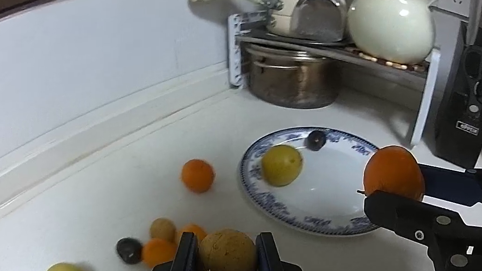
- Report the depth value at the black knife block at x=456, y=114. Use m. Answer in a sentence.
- From where the picture was taken, the black knife block at x=456, y=114 is about 0.333 m away.
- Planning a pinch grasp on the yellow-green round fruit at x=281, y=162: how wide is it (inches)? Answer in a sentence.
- To grasp the yellow-green round fruit at x=281, y=162, the gripper must open about 1.9 in.
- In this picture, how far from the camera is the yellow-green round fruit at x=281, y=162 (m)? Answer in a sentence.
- From the lens, the yellow-green round fruit at x=281, y=162 is about 0.315 m away.
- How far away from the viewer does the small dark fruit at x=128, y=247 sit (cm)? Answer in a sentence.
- The estimated depth of the small dark fruit at x=128, y=247 from the camera is 24.7 cm.
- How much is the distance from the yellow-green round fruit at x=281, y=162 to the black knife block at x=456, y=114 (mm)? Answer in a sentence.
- The estimated distance from the black knife block at x=456, y=114 to the yellow-green round fruit at x=281, y=162 is 309 mm.
